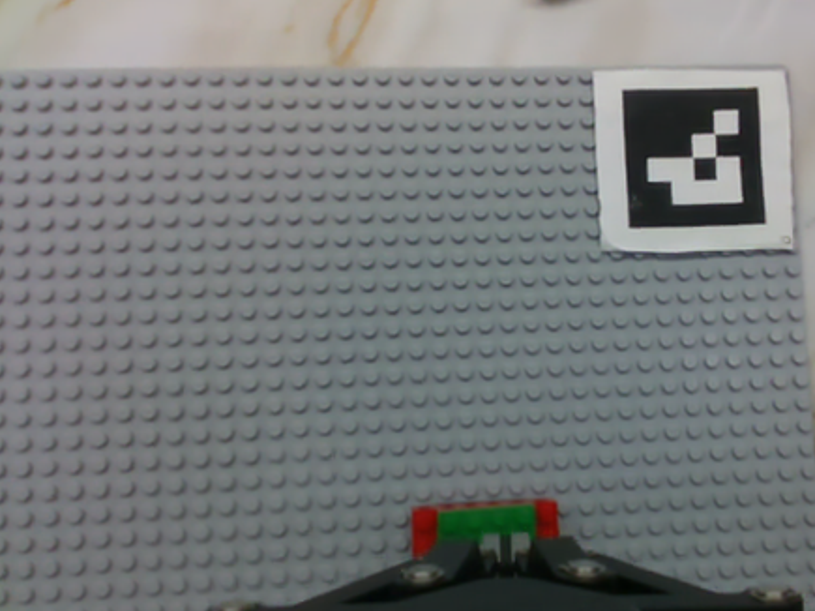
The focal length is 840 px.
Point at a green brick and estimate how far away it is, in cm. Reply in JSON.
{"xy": [465, 523], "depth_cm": 26.9}
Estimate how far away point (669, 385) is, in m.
0.298
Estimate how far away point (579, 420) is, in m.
0.295
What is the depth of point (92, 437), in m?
0.275
